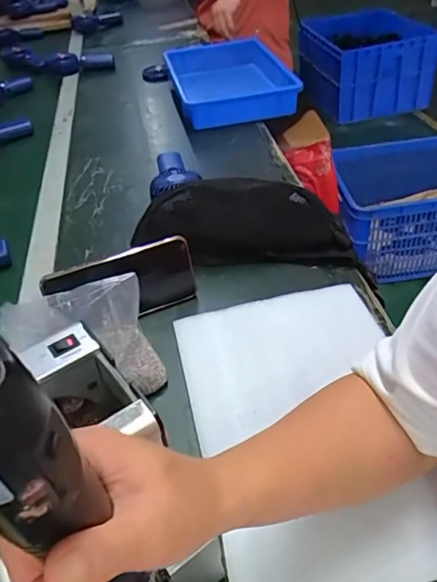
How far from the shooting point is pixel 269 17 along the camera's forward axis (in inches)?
55.12

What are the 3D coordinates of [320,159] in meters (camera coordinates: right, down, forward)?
(0.280, -0.360, 1.311)

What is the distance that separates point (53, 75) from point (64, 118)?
34.2 cm

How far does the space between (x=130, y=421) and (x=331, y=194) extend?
1.213m

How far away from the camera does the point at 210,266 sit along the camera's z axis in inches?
24.77

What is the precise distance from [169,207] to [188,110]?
1.339 ft

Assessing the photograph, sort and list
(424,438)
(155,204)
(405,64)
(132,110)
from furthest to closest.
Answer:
(405,64)
(132,110)
(155,204)
(424,438)

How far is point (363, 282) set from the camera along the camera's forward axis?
597mm

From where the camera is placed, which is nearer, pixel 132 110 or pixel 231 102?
pixel 231 102

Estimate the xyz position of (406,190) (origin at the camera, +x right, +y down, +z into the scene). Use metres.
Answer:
(0.701, -0.374, 1.778)

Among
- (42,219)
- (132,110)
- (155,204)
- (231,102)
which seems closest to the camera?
(155,204)

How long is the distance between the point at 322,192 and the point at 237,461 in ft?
3.990

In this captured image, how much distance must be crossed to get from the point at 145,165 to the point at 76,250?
0.284 metres

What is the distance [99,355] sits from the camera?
13.94 inches

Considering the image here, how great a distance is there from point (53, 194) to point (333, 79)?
1806 millimetres

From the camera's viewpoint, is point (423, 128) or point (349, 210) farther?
point (423, 128)

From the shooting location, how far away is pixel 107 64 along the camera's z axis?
1306 millimetres

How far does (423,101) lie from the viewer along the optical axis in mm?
2424

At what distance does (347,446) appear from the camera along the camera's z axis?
0.314m

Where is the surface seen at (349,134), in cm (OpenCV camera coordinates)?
(63.7, -76.2, 233.1)

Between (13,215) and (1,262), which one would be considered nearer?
(1,262)

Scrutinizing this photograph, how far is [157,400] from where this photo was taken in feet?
1.622

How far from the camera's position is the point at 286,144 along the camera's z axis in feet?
4.289
